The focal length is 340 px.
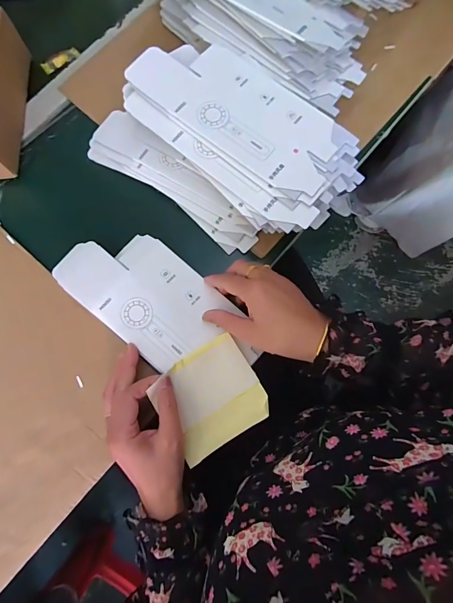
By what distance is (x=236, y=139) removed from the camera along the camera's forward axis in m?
0.412

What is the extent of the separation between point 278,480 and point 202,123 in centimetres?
40.1

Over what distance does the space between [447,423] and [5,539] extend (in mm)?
478

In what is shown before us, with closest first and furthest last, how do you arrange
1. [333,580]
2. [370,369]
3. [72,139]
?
1. [333,580]
2. [370,369]
3. [72,139]

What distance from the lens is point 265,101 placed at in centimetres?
42.4

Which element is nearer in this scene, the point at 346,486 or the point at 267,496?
the point at 346,486

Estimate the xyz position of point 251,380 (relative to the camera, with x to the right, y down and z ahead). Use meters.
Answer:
(0.029, 0.092, 0.395)

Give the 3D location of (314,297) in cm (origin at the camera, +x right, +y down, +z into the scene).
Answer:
(17.3, -0.8, 66.6)

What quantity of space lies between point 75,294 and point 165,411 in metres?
0.195

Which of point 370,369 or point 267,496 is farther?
point 370,369

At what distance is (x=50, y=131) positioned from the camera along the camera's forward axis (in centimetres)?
51.1

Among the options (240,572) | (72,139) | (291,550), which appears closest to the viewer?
(291,550)

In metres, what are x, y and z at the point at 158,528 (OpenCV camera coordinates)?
(-0.069, 0.232, 0.347)

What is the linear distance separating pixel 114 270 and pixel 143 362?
123 mm

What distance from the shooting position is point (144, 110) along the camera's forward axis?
1.400ft

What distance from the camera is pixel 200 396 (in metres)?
0.391

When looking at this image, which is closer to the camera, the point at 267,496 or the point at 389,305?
the point at 267,496

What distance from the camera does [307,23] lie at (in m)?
0.419

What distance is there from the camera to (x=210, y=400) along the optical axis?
15.35 inches

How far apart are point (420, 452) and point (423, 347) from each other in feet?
0.429

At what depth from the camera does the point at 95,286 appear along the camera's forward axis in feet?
1.398

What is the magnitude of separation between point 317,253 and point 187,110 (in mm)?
906

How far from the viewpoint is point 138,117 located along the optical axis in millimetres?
431
